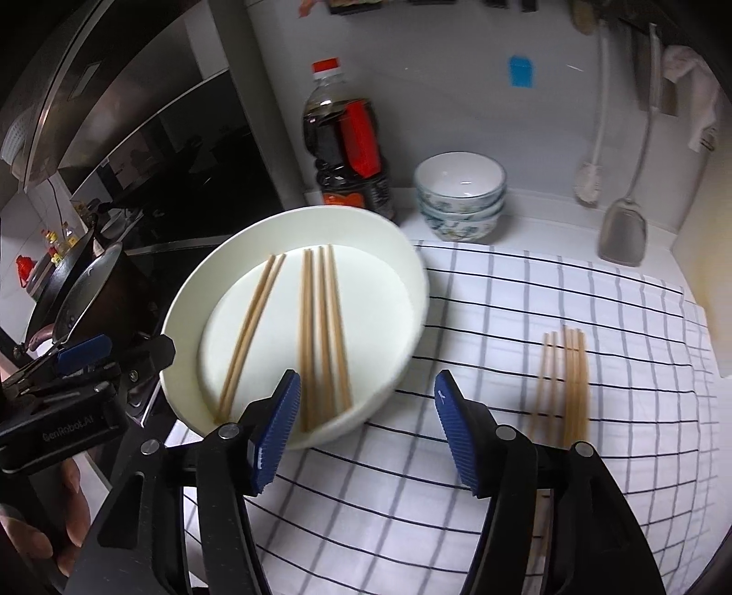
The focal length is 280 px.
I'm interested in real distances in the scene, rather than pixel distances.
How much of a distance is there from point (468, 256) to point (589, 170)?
24.7 cm

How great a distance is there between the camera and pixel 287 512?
0.202 metres

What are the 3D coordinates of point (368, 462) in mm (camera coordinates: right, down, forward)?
(1, 133, 225)

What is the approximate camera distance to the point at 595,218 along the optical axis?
32.8cm

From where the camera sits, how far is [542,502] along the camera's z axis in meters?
0.167

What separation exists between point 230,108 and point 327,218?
216 mm

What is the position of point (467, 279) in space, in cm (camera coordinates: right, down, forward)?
(11.9, -3.9, 32.0)

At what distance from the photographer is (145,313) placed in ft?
1.052

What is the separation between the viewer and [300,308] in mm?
310

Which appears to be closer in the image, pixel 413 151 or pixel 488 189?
pixel 488 189

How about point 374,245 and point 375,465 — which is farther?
point 374,245

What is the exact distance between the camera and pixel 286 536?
187mm

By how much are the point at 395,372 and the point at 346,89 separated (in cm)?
31.1

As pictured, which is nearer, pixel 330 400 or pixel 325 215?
pixel 330 400

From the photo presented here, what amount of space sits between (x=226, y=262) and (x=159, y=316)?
0.136 metres

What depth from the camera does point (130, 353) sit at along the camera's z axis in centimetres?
10.0

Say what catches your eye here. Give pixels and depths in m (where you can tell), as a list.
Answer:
- white bowl (411,284)
- checked cloth (442,509): 0.188 m

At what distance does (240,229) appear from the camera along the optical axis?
1.536ft
